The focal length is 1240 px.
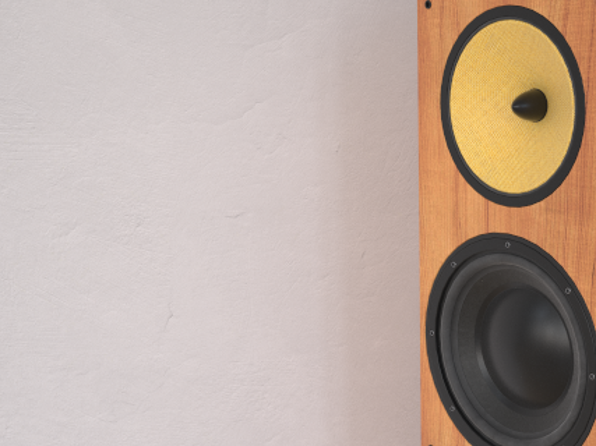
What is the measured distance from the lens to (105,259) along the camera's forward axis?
52.9 inches

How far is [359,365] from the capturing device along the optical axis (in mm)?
1475

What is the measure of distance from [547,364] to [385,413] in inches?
17.5

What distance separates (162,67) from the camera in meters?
1.34

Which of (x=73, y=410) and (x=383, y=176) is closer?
(x=73, y=410)

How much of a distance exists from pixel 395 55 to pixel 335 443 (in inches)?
18.4

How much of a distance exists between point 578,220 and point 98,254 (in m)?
0.55

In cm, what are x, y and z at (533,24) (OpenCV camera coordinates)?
(20, -17, 103)

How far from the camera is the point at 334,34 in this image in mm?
1402

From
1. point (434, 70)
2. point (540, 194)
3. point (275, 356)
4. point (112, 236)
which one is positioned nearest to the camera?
point (540, 194)

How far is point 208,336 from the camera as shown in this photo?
1.40 m

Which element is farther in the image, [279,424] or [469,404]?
[279,424]

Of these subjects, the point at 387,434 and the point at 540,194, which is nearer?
the point at 540,194

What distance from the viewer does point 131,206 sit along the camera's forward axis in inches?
53.0

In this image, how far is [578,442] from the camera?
1.05 m

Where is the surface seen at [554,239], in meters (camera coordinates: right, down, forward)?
(0.22, 0.01, 1.04)

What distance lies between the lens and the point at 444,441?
3.90 ft

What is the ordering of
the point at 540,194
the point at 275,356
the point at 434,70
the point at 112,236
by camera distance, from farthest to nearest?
1. the point at 275,356
2. the point at 112,236
3. the point at 434,70
4. the point at 540,194

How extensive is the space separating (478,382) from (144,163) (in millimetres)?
437

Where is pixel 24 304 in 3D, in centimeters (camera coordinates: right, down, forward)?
(-29, 9, 132)

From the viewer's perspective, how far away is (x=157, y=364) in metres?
1.38

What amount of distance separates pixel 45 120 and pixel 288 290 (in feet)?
1.10

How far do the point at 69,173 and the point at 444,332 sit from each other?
43cm
